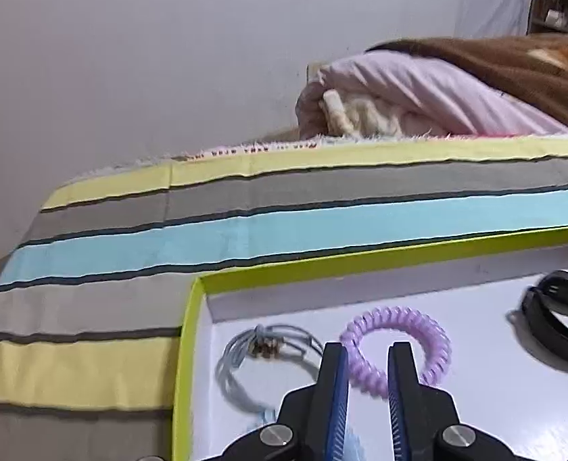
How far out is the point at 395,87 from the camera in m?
0.580

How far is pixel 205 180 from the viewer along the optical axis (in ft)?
1.154

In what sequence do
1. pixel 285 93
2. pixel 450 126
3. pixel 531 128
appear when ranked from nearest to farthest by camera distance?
pixel 531 128, pixel 450 126, pixel 285 93

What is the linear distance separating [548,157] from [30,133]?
1.180m

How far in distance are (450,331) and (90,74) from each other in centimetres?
112.6

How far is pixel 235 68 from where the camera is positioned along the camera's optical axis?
1222 mm

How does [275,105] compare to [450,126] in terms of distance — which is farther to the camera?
[275,105]

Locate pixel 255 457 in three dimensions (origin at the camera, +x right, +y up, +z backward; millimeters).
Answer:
(-7, -42, -70)

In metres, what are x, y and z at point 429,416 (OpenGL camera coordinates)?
(0.031, -0.041, -0.081)

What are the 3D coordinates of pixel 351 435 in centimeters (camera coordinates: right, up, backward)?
(2.6, -8.7, -16.0)

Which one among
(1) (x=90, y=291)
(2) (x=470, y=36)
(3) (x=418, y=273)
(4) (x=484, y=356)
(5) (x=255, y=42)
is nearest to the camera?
(4) (x=484, y=356)

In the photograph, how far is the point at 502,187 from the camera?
1.007 feet

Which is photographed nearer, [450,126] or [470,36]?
[450,126]

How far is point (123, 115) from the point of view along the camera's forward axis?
1.112m

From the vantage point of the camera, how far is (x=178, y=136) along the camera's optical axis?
4.052 feet

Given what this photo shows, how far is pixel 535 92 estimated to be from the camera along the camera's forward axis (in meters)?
0.529

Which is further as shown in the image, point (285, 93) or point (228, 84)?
point (285, 93)

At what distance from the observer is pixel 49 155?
1.039 meters

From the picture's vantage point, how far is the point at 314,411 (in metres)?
0.085

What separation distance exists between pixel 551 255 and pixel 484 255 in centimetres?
5.1

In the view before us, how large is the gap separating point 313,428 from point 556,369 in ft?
0.532

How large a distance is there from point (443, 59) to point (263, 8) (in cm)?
77.0

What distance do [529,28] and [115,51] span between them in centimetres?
215.7
